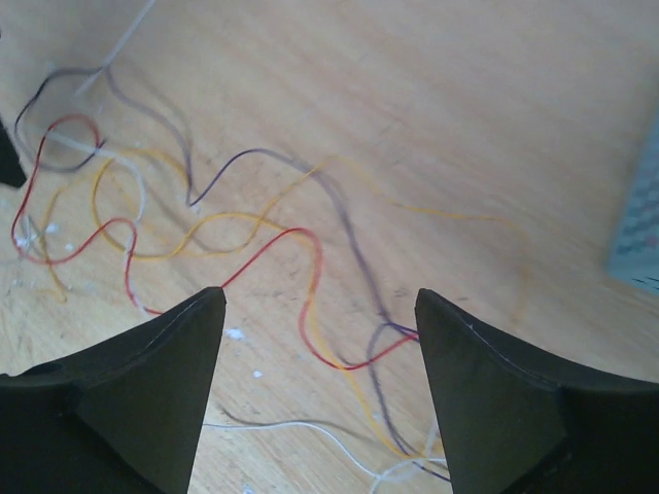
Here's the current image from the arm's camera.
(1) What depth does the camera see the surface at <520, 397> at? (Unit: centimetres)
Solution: 7.3 cm
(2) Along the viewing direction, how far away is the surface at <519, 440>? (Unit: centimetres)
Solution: 7.3 cm
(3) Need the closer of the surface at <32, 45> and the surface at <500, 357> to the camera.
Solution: The surface at <500, 357>
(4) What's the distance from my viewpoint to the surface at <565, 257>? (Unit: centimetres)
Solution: 29.9 cm
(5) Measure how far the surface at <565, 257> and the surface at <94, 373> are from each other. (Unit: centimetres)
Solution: 31.4 cm
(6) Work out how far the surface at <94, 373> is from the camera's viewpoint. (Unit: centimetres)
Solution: 7.0 cm
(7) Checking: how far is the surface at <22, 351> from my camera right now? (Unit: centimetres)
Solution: 31.9 cm
